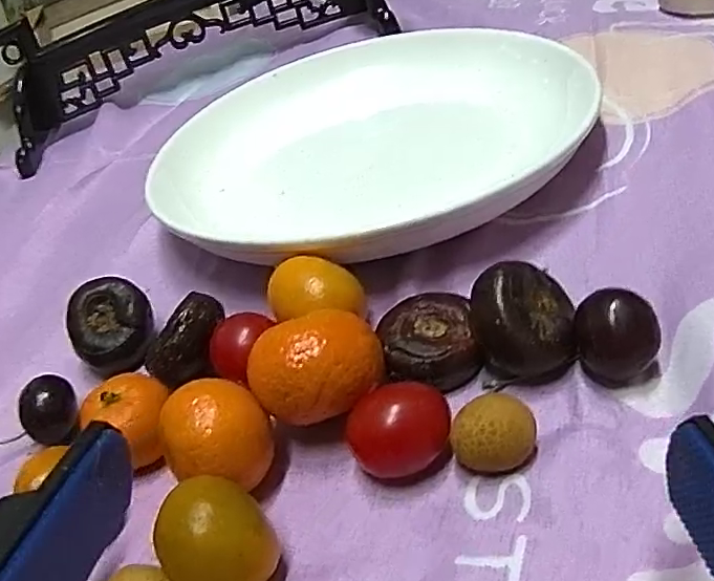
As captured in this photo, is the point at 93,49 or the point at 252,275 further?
the point at 93,49

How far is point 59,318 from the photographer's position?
1.079ft

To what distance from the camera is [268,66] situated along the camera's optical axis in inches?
23.60

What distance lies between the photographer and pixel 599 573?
155 millimetres

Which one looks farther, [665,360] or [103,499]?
[665,360]

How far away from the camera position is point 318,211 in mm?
331

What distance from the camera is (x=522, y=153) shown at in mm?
323

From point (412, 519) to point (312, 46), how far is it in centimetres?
52.7

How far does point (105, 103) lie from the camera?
2.038ft

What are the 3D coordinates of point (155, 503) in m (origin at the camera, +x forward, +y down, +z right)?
(0.218, 0.078, -0.073)

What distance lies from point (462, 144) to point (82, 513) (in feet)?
0.986

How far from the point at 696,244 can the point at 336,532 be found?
0.177m

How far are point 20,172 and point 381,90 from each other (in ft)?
1.218

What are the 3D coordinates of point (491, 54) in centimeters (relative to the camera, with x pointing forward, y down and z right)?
(40.2, -15.6, 8.8)

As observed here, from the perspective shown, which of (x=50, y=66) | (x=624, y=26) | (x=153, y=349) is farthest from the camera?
(x=50, y=66)

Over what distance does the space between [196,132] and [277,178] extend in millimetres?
75

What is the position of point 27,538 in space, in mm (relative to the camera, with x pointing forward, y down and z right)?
(79, 36, -47)

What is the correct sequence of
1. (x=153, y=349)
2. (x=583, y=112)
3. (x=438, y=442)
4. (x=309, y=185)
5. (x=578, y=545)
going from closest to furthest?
(x=578, y=545) → (x=438, y=442) → (x=153, y=349) → (x=583, y=112) → (x=309, y=185)

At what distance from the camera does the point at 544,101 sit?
0.350 meters

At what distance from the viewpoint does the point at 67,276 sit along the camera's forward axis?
360 mm

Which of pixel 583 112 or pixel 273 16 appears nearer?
pixel 583 112

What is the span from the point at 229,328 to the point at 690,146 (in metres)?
0.240

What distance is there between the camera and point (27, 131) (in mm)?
573
